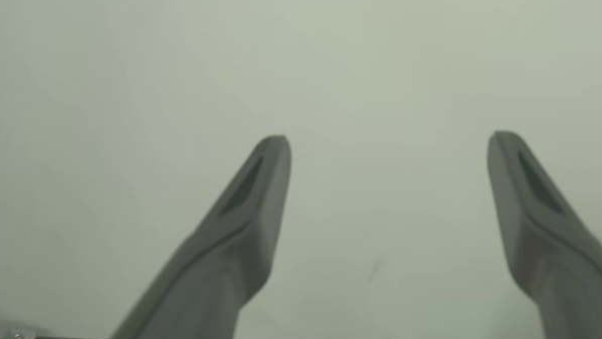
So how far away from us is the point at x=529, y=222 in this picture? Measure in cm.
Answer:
7.8
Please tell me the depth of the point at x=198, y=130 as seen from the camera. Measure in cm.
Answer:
68.7
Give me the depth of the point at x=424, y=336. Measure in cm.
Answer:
73.8
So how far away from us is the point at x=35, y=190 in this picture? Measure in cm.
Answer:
79.7
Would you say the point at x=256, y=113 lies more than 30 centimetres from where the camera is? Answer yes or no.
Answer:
yes
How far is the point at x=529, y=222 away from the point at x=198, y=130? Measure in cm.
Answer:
63.5
